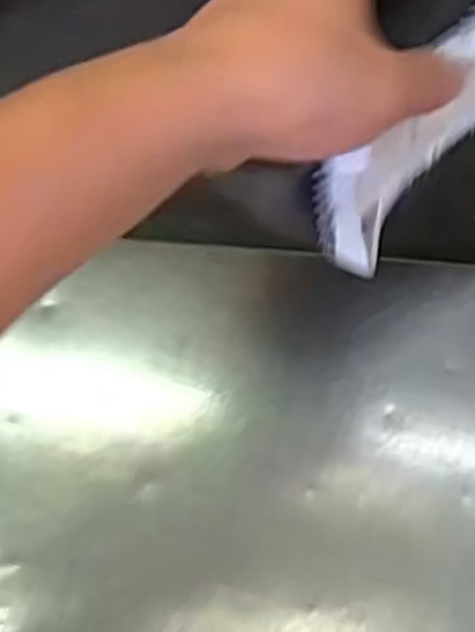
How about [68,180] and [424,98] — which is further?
[424,98]

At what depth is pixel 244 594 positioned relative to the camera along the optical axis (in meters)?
0.36

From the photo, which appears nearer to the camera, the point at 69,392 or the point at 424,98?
the point at 424,98

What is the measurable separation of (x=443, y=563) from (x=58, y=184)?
0.23 metres

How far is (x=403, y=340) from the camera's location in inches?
16.54

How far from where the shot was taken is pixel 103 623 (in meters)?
0.36

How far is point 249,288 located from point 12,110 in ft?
0.67

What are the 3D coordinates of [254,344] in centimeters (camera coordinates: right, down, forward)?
(0.8, 1.3, 41.9)

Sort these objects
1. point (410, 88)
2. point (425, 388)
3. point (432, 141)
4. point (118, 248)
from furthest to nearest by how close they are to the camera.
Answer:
point (118, 248) > point (425, 388) > point (432, 141) > point (410, 88)

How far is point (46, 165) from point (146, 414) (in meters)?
0.18

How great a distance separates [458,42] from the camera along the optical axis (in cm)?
34.6

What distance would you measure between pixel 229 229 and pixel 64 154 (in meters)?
0.25

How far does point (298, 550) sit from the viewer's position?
37.2 cm

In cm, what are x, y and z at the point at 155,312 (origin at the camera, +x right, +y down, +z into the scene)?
(-4.1, -0.2, 43.1)

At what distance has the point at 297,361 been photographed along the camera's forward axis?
415mm

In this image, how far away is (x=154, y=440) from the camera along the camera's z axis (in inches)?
15.63

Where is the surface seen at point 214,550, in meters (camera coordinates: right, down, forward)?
(-0.010, 0.097, 0.373)

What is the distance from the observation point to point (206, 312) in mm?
429

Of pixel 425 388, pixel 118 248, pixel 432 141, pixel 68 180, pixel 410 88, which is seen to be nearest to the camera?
pixel 68 180

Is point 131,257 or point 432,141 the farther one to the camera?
point 131,257

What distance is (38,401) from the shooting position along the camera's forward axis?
41.0 cm

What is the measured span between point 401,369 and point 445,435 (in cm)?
3.6
